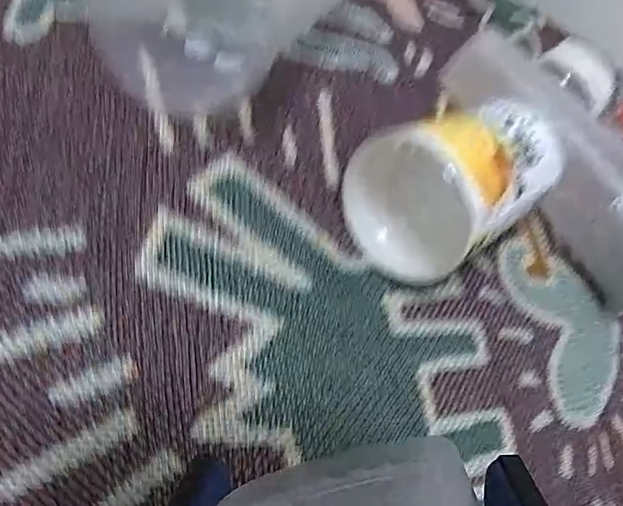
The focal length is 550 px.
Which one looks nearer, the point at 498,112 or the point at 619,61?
the point at 498,112

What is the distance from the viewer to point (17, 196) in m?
0.176

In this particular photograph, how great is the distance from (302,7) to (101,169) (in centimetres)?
10.7

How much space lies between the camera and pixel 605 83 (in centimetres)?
36.8

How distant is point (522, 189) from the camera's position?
0.229 meters

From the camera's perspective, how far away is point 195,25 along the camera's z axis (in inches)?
7.95

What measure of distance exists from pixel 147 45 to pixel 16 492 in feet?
0.574

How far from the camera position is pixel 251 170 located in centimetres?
23.3

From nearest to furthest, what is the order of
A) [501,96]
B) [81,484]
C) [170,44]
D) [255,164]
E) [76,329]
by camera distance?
1. [81,484]
2. [76,329]
3. [170,44]
4. [255,164]
5. [501,96]

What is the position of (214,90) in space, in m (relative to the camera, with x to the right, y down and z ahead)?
(-0.040, -0.067, 0.218)

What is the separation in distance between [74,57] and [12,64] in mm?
28

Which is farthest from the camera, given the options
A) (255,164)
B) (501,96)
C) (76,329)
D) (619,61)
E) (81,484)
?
(619,61)

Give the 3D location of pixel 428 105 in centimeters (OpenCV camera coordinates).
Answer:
(7.0, -9.2, 32.7)

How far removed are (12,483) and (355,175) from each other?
173 millimetres

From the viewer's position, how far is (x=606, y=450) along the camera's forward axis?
257 millimetres

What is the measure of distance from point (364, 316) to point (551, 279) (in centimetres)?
14.7

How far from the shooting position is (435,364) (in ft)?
0.753

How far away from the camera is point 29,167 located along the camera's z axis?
183 millimetres

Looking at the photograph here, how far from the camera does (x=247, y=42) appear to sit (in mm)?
200

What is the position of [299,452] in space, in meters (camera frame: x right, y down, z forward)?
(-0.005, 0.068, 0.180)

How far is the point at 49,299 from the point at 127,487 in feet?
0.212

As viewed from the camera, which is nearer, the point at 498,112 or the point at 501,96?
the point at 498,112

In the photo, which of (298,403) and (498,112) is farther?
(498,112)
